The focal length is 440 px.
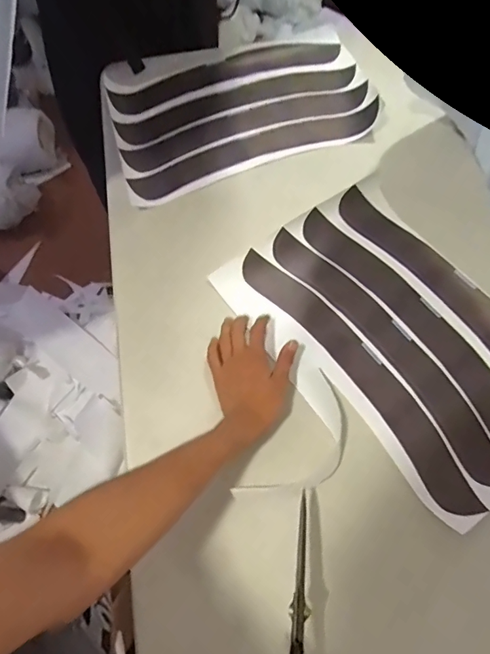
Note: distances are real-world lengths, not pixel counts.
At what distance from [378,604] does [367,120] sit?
0.73 meters

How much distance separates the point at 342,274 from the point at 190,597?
460 mm

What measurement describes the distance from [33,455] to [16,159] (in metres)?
1.05

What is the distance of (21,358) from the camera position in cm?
133.1

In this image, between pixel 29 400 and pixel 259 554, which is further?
pixel 29 400

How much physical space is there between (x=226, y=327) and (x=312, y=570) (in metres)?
0.31

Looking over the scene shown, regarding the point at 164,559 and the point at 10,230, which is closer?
the point at 164,559

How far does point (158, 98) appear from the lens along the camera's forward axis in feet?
2.55

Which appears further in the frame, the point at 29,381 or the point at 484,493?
the point at 29,381

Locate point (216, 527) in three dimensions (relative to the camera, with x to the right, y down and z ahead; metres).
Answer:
(-0.033, 0.235, 0.520)

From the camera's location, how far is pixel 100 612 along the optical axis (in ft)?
2.14

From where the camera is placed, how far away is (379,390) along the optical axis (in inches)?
23.61

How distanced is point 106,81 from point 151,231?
272mm

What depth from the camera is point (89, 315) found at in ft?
4.74

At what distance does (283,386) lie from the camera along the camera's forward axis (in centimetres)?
53.0

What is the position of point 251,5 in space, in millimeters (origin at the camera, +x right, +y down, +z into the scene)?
(28, -1322, 1827)

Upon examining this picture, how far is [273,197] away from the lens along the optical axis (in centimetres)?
76.8

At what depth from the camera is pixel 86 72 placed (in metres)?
0.88

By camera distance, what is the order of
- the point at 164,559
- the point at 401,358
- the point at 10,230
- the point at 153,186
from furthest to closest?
the point at 10,230, the point at 153,186, the point at 401,358, the point at 164,559

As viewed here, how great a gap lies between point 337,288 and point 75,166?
1372 millimetres

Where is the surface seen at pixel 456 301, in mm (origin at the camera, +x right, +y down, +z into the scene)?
(297, -35, 623)

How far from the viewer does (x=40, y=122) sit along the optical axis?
162.1 cm

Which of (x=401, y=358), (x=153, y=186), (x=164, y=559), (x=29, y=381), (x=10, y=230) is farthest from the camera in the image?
(x=10, y=230)
